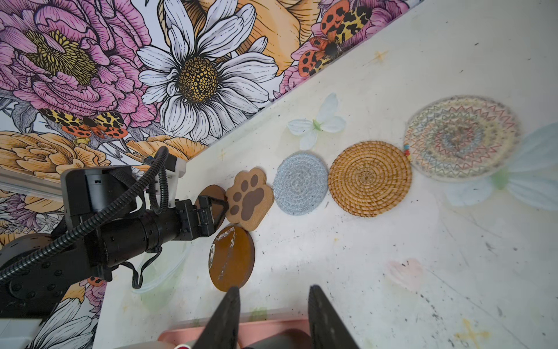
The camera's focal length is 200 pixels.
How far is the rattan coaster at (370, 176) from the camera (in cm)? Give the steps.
True size: about 10.3 cm
Opposite edges: (353, 145), (386, 211)
Size in pixels = sqrt((386 - 353)^2 + (211 - 145)^2) = 74 px
Depth = focal length * true size / size in pixels = 200 * 10.3 / 74 = 27.8 cm
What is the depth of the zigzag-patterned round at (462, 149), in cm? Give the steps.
True size: about 10.7 cm
Opposite edges: (462, 95), (462, 181)
Size in pixels = 181 - 95 = 86 px
Depth = focal length * true size / size in pixels = 200 * 10.7 / 86 = 24.9 cm
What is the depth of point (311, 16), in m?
0.34
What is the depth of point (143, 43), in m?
0.34
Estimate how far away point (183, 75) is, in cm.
39.8
